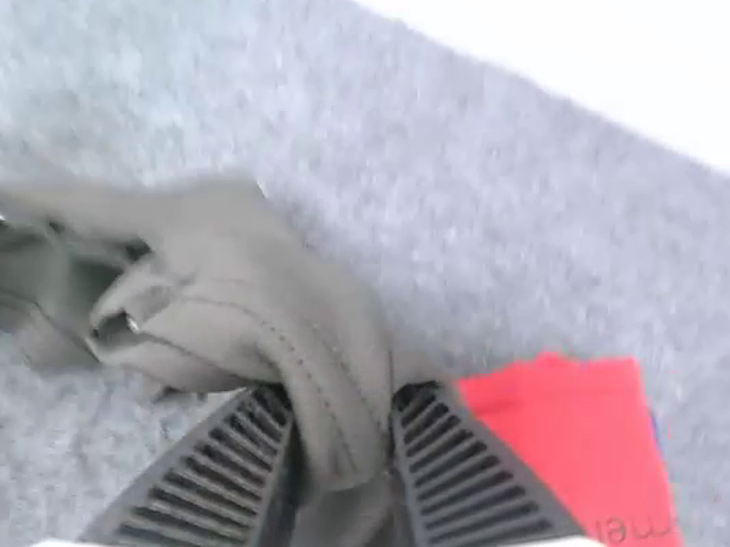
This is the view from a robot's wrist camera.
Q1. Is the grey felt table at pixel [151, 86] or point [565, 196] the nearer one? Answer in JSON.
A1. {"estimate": "grey felt table at pixel [151, 86]"}

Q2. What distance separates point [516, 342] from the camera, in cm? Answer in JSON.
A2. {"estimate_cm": 37.8}

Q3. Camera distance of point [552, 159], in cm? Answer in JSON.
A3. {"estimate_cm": 44.6}

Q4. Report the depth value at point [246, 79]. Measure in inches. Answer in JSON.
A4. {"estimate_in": 15.7}

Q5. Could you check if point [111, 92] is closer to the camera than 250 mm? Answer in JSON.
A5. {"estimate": false}

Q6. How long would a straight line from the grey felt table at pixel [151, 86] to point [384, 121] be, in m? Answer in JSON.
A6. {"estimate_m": 0.147}

